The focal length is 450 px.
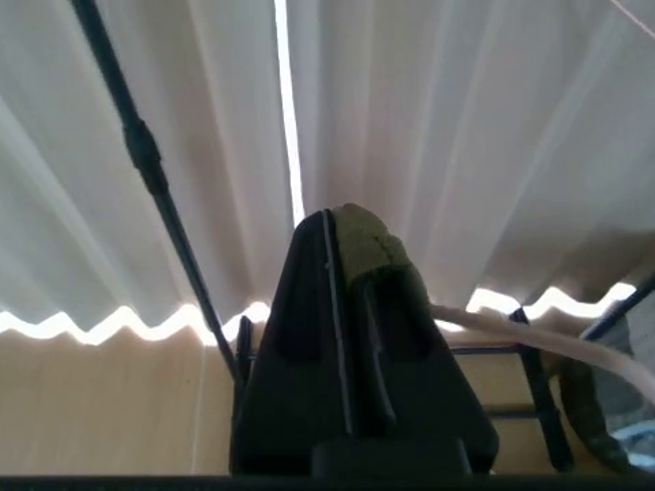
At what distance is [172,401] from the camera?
3.707ft

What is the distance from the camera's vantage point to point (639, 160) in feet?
2.662

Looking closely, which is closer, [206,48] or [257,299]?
[206,48]

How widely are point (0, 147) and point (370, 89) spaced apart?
2.011 ft

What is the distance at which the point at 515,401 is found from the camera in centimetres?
112.2

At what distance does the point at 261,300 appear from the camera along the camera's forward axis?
3.919 ft

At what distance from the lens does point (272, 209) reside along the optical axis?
0.841 metres

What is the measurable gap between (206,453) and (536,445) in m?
0.775

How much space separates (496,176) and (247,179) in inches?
17.41

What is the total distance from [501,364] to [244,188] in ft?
2.627

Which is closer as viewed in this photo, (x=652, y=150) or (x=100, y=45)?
(x=100, y=45)

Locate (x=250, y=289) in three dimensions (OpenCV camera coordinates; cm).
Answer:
(-20.3, 11.3, 116.7)

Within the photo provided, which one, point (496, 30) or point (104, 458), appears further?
point (104, 458)

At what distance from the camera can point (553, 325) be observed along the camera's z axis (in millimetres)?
1233

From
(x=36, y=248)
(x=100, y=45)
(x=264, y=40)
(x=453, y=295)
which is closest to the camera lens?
(x=100, y=45)

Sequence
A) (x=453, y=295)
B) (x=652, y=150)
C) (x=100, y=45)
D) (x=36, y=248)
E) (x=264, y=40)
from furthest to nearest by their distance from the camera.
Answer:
1. (x=453, y=295)
2. (x=36, y=248)
3. (x=652, y=150)
4. (x=264, y=40)
5. (x=100, y=45)

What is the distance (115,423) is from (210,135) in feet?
2.639

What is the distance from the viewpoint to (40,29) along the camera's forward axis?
1.785 feet

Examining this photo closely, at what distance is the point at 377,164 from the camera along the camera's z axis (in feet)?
2.563

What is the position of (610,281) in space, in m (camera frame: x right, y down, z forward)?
(0.685, 0.087, 1.125)

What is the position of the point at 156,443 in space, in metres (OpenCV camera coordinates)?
(-0.419, 0.485, 1.075)

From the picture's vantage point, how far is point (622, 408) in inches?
33.96

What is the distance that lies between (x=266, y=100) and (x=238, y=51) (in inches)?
2.92
